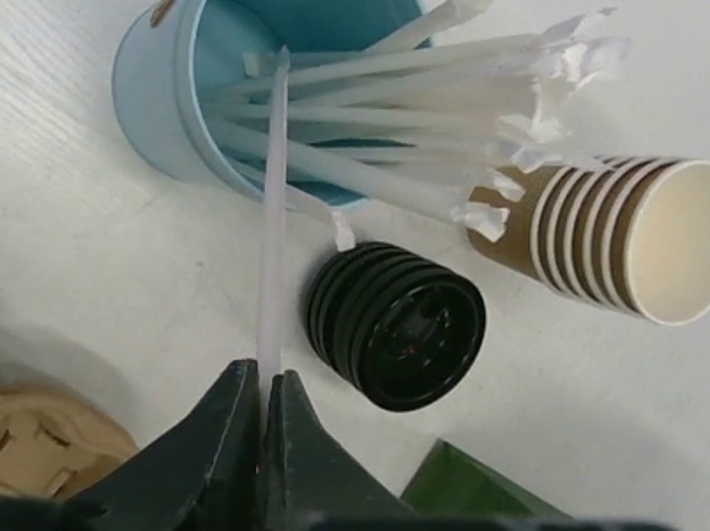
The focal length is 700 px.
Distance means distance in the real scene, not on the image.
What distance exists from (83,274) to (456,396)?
289mm

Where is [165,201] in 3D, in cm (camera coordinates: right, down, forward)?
(-11.1, -3.7, 39.9)

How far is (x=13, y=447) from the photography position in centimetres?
36.1

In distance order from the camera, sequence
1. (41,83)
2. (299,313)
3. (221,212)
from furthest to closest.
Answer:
(299,313) → (221,212) → (41,83)

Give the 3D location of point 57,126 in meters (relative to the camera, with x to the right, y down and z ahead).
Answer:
(-0.160, -0.075, 0.364)

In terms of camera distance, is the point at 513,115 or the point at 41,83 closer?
the point at 513,115

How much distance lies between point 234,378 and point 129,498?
0.055 metres

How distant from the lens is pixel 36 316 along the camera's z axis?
0.374m

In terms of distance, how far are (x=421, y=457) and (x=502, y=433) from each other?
77 millimetres

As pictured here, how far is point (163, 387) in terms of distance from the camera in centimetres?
41.7

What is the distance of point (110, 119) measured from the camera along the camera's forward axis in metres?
0.377

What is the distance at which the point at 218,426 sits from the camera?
10.2 centimetres

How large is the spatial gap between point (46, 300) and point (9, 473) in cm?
9.8

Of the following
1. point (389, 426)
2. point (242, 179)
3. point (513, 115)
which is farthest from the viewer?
point (389, 426)

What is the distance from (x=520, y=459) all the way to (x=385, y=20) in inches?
15.67

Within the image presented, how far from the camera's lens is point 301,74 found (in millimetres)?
303

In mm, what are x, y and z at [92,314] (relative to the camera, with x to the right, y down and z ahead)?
(-152, 29, 390)

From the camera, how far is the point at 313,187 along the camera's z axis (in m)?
0.300

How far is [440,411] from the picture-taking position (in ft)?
1.727

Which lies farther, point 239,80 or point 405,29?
point 239,80

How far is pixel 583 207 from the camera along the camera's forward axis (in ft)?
1.287

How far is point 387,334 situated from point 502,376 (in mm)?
175

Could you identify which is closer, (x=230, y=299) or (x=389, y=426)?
(x=230, y=299)
